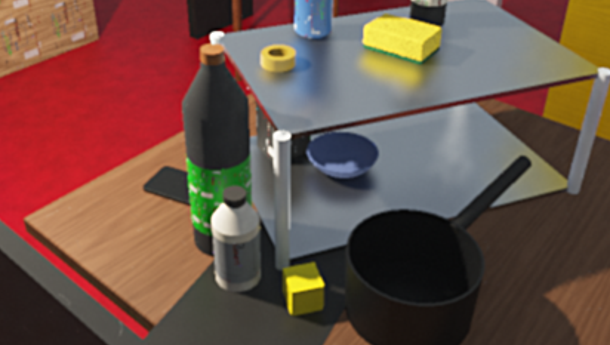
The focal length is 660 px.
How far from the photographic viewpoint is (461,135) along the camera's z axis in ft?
4.003

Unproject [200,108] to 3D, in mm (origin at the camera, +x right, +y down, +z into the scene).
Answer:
(-131, -80, 831)

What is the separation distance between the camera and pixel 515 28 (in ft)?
3.605

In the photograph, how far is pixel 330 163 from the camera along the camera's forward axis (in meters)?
1.136

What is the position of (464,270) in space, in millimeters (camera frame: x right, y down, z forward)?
(210, 127, 904)

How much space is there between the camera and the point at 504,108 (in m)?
1.317

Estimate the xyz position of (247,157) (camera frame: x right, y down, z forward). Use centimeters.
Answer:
(-7.7, -2.1, 90.1)

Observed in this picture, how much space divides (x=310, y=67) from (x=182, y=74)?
5.966 ft

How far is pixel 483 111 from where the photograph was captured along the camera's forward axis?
1.288 m

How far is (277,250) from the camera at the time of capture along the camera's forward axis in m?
0.933

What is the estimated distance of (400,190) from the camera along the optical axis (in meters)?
1.088

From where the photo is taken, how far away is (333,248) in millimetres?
979

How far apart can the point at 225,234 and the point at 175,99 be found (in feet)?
5.784

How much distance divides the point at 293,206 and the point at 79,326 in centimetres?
54.0

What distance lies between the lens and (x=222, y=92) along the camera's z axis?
82.8cm
